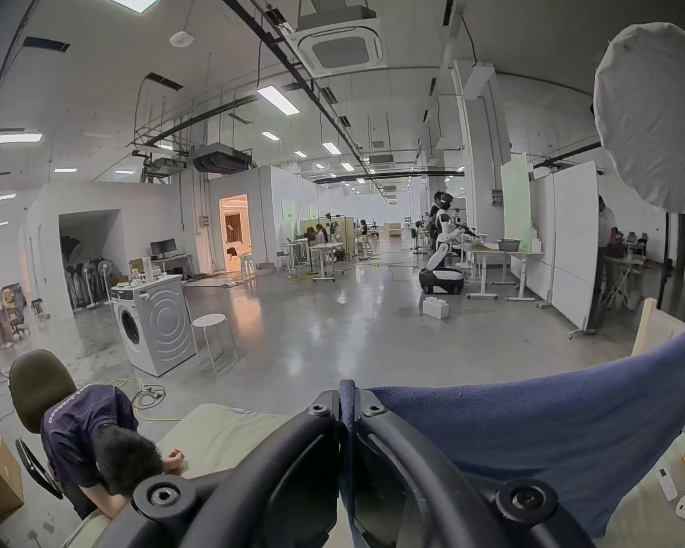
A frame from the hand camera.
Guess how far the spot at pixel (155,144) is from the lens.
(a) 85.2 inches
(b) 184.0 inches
(b) 184.0 inches
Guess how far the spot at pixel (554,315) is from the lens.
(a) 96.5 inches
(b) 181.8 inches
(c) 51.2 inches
(a) 96.5 inches
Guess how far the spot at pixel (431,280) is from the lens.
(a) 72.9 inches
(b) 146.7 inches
(b) 146.7 inches
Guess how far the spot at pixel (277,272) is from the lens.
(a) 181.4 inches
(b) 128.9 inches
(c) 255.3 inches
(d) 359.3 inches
(c) 255.3 inches
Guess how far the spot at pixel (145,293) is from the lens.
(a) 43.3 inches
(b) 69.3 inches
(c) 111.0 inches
(b) 69.3 inches
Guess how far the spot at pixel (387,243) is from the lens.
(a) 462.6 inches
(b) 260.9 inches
(b) 260.9 inches
